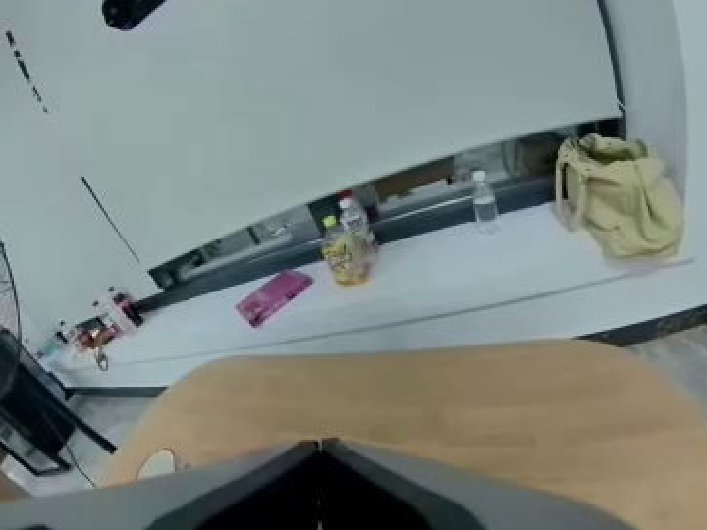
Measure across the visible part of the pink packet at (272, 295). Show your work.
Actual size ≈ 24.1 cm
Edge pixels: (244, 319), (300, 273)
Apparent size = √((300 − 244)² + (319 − 273)²) = 72 px
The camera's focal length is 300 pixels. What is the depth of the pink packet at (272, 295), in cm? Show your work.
Distance from the camera = focal length × actual size ÷ apparent size = 300 × 24.1 ÷ 72 = 100.4 cm
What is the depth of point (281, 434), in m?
0.442
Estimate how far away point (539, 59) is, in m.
0.477
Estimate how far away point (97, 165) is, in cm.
90.6
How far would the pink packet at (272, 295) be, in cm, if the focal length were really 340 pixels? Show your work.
Distance from the camera = focal length × actual size ÷ apparent size = 340 × 24.1 ÷ 72 = 113.8 cm
